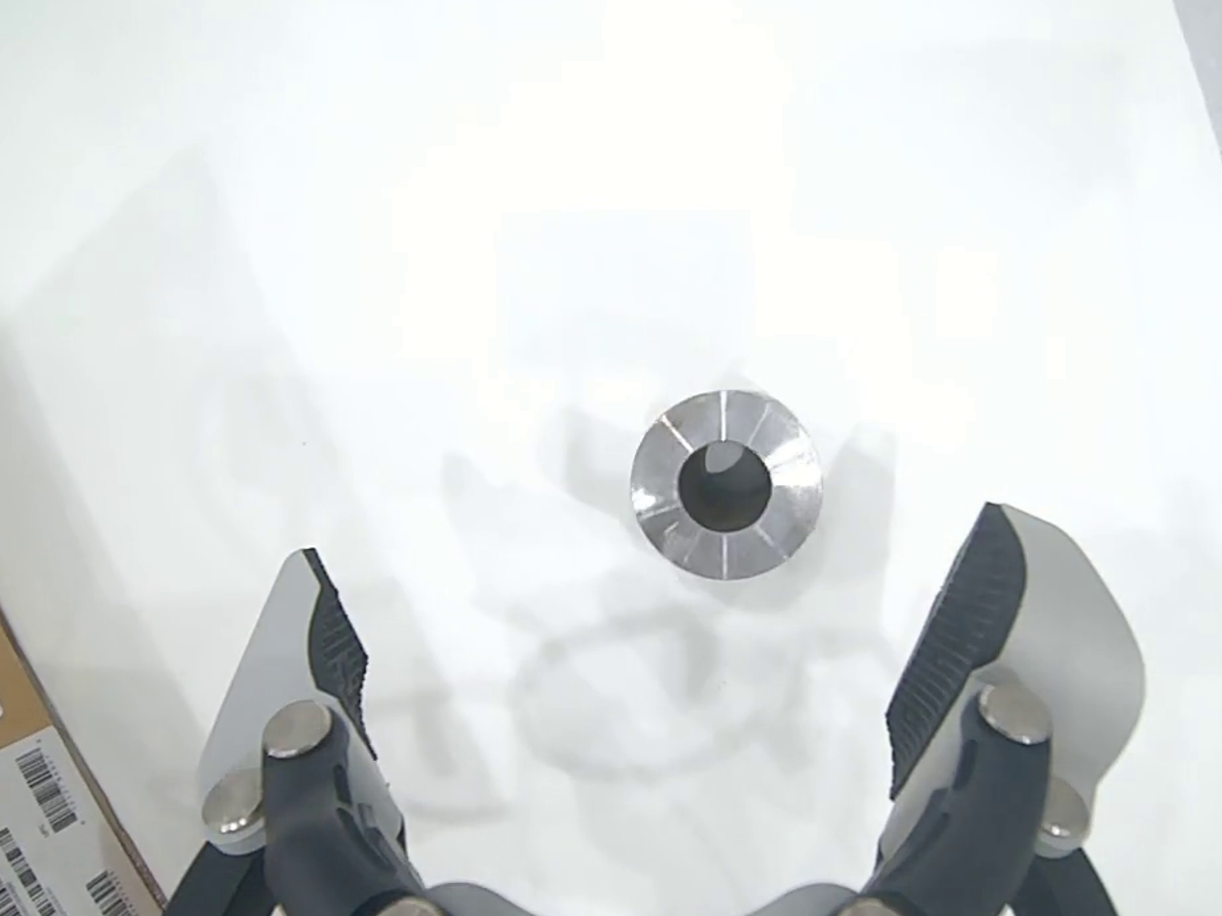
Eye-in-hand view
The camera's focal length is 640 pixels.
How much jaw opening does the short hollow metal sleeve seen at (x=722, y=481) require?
0.038 meters

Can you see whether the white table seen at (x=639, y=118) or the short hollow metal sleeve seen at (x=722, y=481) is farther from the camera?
The white table

